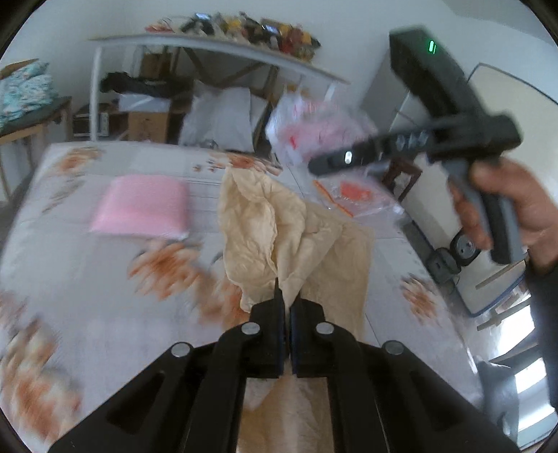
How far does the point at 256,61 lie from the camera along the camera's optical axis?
4.567 feet

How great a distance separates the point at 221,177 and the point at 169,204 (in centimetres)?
12.2

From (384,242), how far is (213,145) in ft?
3.357

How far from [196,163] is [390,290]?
367 mm

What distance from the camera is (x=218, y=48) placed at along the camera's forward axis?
2.109 ft

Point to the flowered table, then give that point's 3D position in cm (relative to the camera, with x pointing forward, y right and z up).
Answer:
(102, 278), at (16.3, -17.3, -4.9)

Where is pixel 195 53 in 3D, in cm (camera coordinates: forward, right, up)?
(127.6, -66.1, 137.6)

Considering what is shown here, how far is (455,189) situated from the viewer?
131 mm

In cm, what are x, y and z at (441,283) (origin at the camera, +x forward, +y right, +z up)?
(125.0, 117.2, -40.0)

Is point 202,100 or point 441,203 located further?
point 441,203

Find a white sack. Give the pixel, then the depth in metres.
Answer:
[217,123], 1.233 metres

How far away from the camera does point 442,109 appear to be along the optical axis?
11.3 cm

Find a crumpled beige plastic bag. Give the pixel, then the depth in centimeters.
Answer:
[282, 235], 13.1 centimeters

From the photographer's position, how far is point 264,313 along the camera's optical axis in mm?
88

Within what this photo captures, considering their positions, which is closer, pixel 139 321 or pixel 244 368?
pixel 244 368

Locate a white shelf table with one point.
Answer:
[204,43]

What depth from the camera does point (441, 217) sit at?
1.435 metres

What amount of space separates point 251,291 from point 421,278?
36.1 cm

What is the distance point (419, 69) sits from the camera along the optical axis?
109 mm

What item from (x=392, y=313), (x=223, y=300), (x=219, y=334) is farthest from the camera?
(x=392, y=313)

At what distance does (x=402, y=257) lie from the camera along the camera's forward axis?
1.202ft

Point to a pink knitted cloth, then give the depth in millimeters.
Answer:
[142, 209], 208 millimeters
